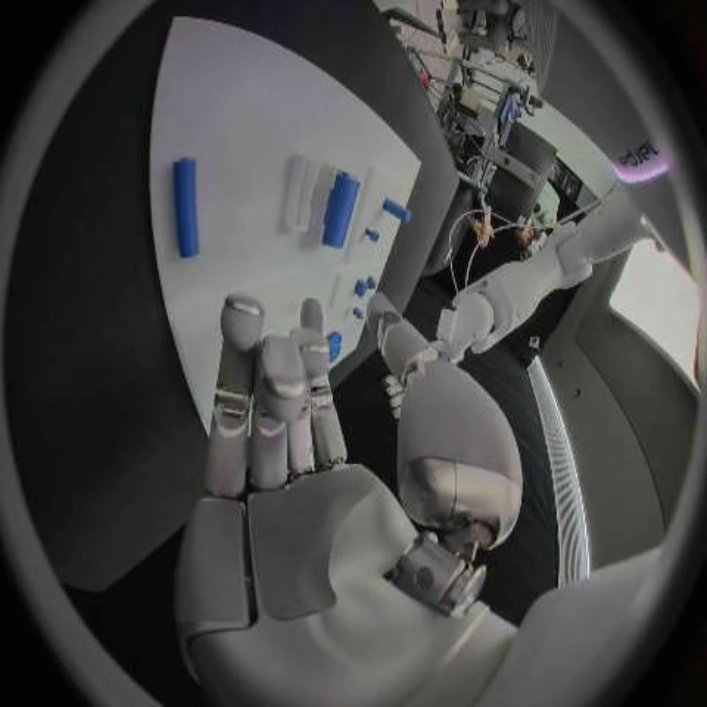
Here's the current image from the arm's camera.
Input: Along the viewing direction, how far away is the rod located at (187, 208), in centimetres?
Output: About 8.2 cm.
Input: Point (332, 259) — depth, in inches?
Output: About 9.8 in.
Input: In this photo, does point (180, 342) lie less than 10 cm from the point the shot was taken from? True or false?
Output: False.
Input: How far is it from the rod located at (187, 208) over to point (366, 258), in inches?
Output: About 10.6 in.
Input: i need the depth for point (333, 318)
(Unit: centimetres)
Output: About 33.9 cm.
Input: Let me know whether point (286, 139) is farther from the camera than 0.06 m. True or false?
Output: True.
